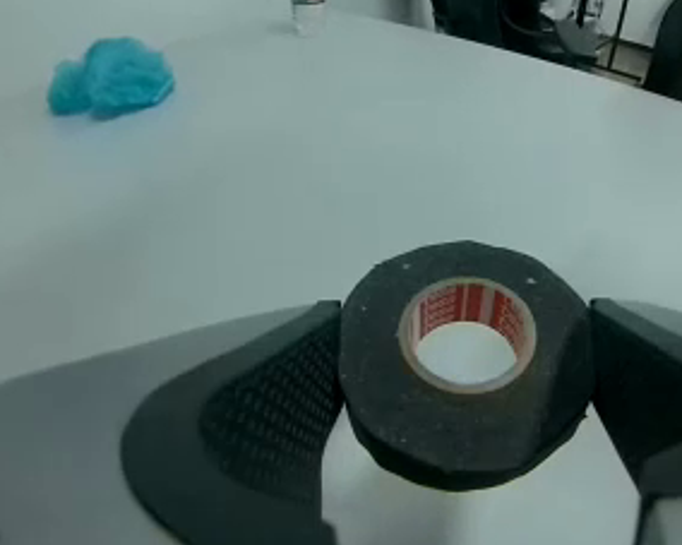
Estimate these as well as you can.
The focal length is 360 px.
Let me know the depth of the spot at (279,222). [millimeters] 280 mm
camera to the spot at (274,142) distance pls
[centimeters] 35 cm
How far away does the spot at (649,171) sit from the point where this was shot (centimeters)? 26 cm
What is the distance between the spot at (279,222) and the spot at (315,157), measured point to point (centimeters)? 9 cm
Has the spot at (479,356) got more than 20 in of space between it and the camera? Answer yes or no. no
